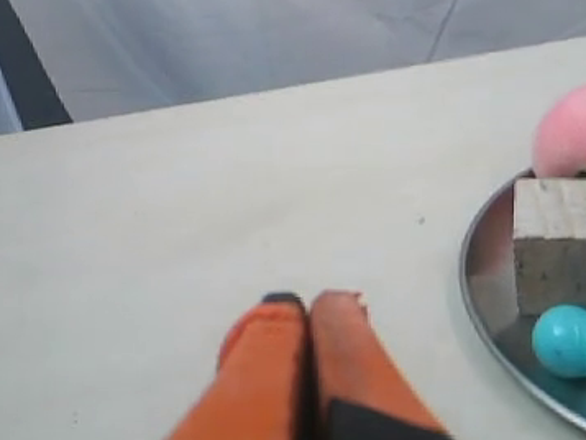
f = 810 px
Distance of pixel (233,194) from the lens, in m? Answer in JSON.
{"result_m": 0.558}
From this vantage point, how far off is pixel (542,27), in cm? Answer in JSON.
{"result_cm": 82.6}
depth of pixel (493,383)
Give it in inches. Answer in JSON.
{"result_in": 14.9}
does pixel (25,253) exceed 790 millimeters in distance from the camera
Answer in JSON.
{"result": false}
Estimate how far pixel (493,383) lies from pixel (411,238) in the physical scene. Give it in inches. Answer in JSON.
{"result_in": 4.8}
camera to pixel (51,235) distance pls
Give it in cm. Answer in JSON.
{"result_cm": 55.1}
